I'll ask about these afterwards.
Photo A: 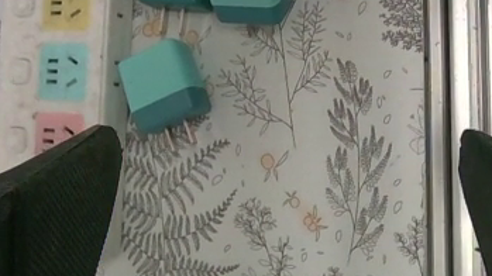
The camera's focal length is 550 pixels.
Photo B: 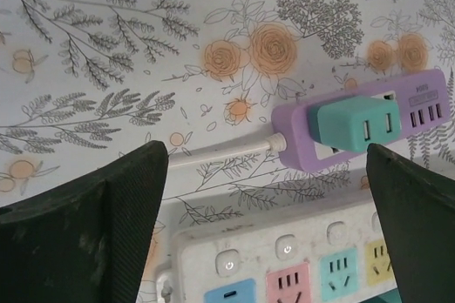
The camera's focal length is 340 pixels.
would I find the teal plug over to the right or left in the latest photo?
right

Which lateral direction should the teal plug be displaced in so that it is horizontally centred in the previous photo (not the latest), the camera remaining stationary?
right

